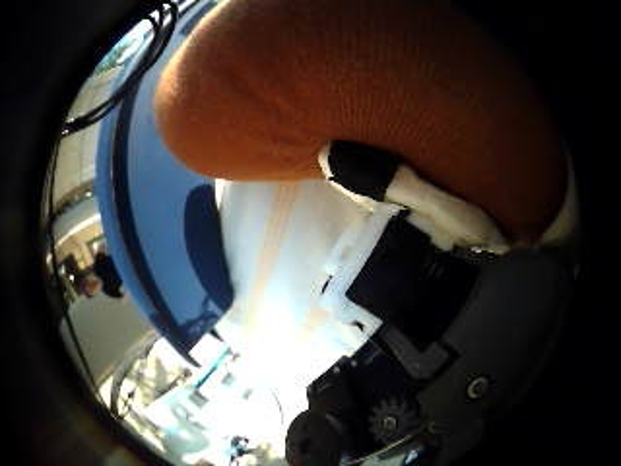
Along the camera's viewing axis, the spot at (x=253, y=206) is 0.109 metres out.
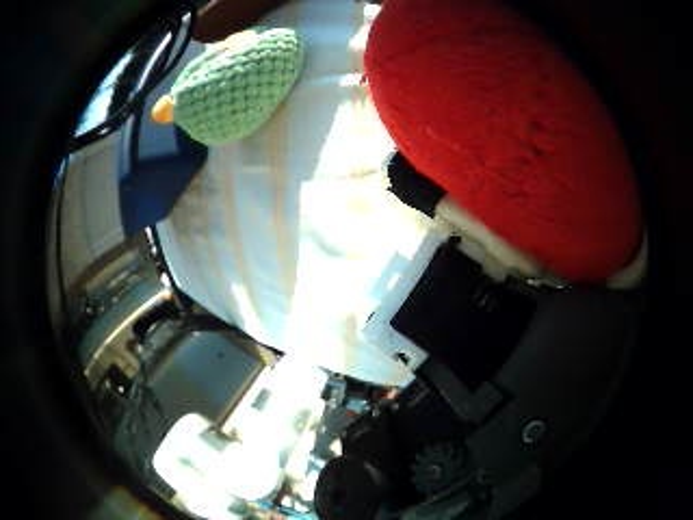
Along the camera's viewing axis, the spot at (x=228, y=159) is 0.117 metres out.
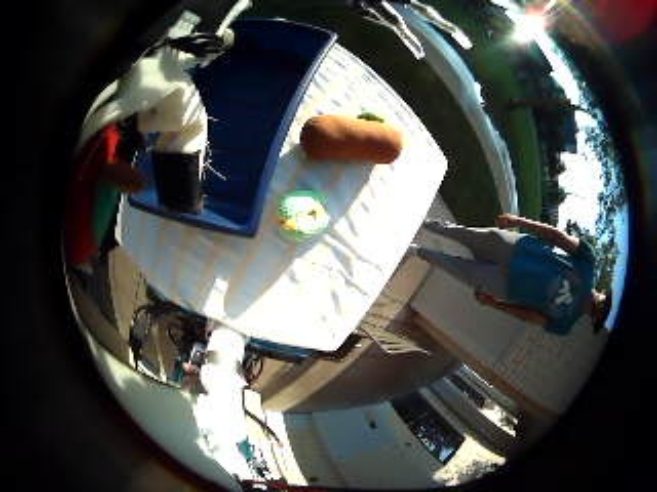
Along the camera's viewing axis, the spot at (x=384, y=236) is 0.383 metres out.
